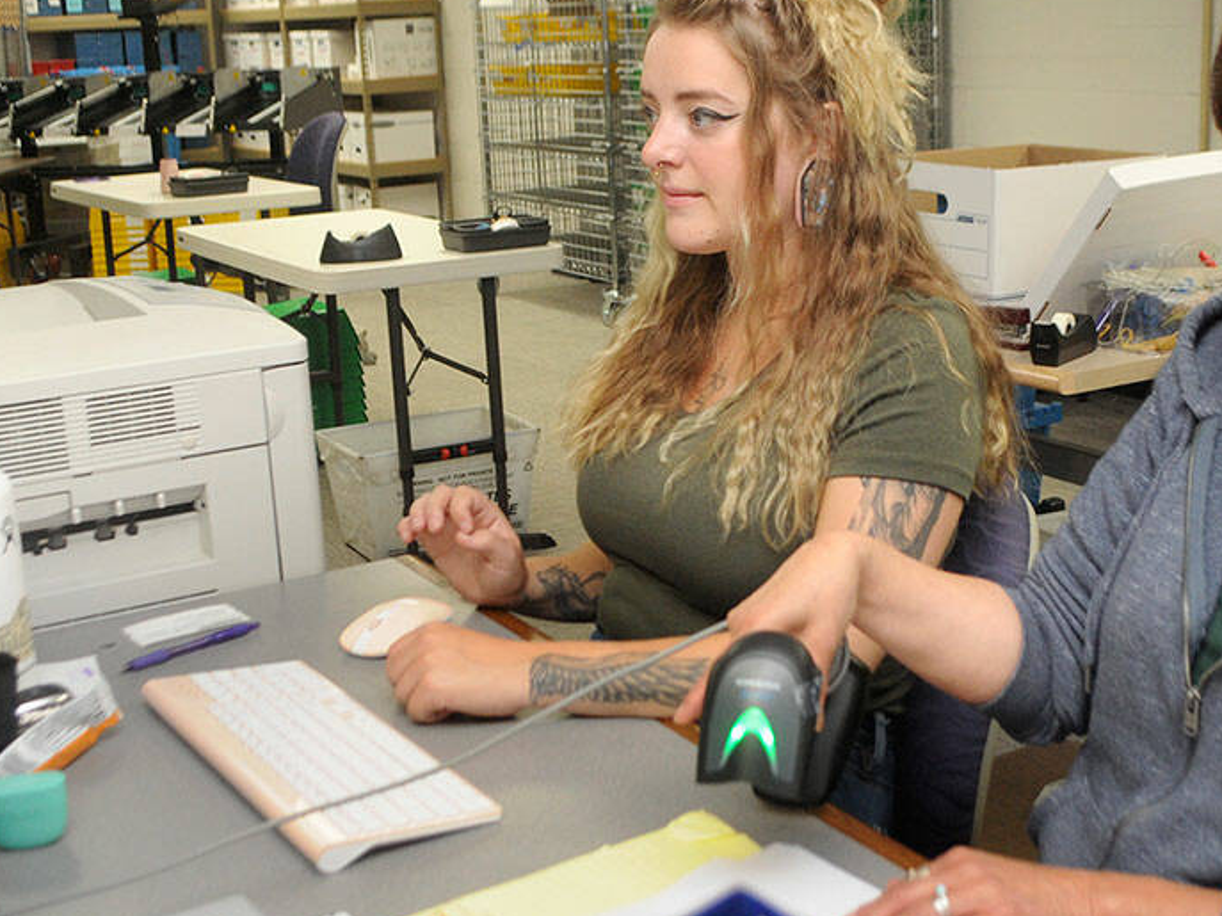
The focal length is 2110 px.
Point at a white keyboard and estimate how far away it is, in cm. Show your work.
Pixel: (315, 760)
Endpoints: (148, 683), (493, 819)
Apparent size = sqrt((493 - 148)^2 + (819 - 683)^2) = 371 px
Physical size ≈ 25.7 cm
Depth = focal length * physical size / apparent size = 2110 * 25.7 / 371 = 146.2 cm
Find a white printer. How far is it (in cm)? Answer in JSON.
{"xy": [88, 436], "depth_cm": 175.9}
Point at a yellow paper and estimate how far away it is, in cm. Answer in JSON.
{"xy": [555, 895], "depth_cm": 126.9}
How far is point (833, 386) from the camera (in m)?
1.727
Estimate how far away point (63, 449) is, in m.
1.744
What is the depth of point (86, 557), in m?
1.793
